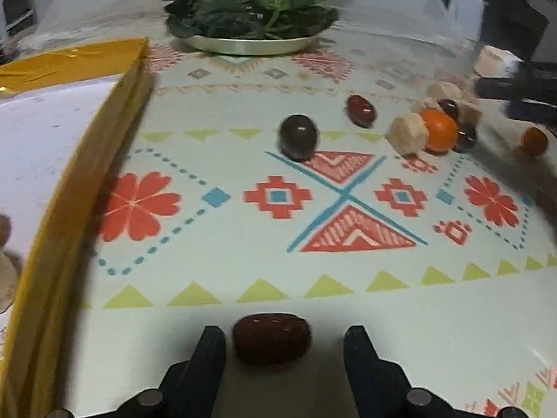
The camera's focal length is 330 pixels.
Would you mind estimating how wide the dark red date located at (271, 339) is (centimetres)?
3.1
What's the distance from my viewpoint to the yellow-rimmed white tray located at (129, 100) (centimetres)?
18.5
